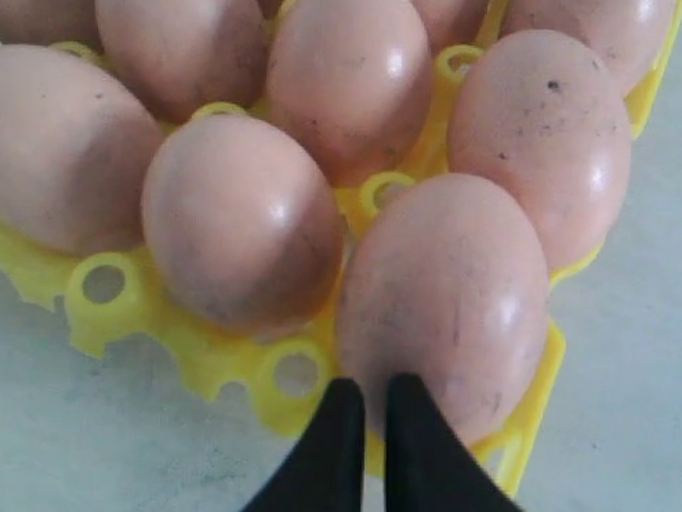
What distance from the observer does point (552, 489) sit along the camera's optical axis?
17.7 centimetres

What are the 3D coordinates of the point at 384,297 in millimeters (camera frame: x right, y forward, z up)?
(8, 131, -8)

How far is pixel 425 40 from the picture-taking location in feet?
0.55

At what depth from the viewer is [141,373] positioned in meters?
0.20

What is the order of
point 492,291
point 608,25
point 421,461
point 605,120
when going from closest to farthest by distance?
point 421,461
point 492,291
point 605,120
point 608,25

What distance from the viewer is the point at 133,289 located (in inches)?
6.09

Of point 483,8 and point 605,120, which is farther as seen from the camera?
point 483,8

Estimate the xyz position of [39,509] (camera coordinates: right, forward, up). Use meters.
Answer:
(-0.076, 0.178, -0.064)

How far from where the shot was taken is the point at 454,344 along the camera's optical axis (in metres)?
0.12

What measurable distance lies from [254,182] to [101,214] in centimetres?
4.3

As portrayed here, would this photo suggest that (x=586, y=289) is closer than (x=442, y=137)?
No

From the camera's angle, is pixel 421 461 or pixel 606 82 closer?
pixel 421 461

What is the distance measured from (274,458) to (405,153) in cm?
8.7

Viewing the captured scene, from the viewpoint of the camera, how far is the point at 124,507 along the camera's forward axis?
0.18 m

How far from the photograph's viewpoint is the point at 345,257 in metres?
0.16

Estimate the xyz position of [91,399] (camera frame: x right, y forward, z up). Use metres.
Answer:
(-0.068, 0.193, -0.039)

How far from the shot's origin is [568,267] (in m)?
0.16

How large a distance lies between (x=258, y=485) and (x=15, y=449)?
6.5 centimetres

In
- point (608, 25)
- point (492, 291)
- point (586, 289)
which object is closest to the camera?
point (492, 291)

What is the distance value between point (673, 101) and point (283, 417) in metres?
0.19

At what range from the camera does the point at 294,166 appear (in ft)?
0.48

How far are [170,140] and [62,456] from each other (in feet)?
0.31

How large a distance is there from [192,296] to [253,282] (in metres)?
0.01
